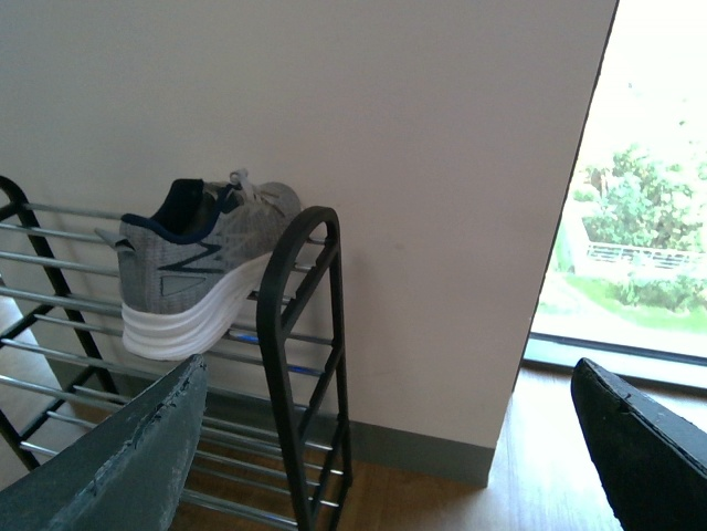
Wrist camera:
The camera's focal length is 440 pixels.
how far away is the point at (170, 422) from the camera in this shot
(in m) That's 0.081 meters.
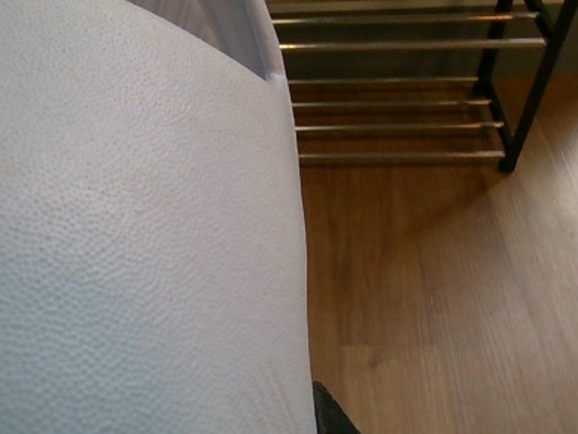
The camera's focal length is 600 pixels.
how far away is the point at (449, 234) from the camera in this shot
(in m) That's 0.746 meters.
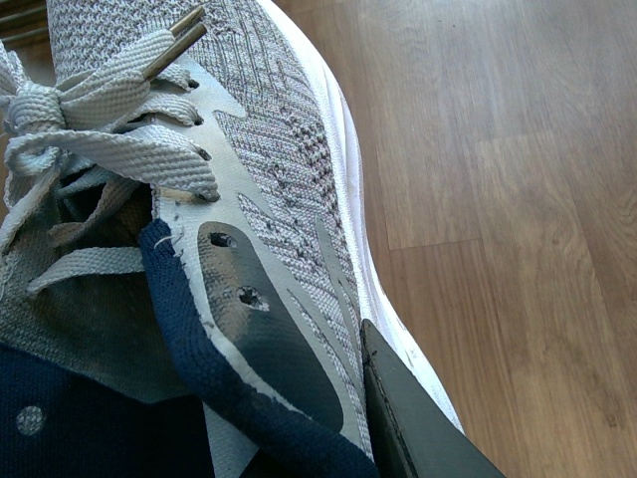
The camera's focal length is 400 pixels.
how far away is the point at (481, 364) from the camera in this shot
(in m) That's 0.458 meters.
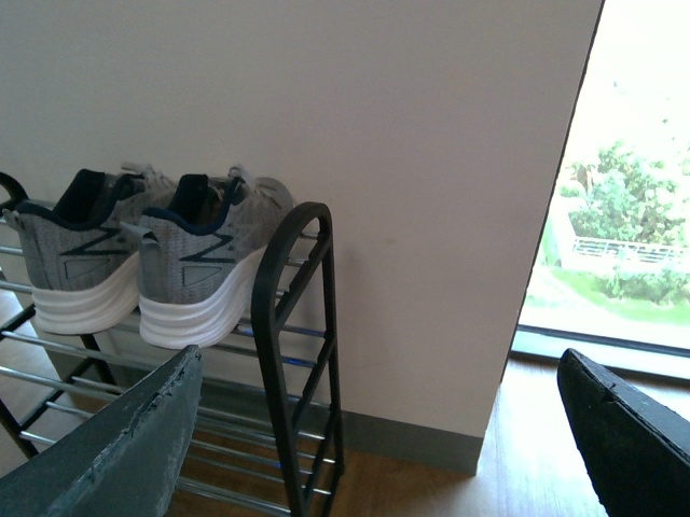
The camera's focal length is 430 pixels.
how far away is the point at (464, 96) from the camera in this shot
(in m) That's 0.466 meters.
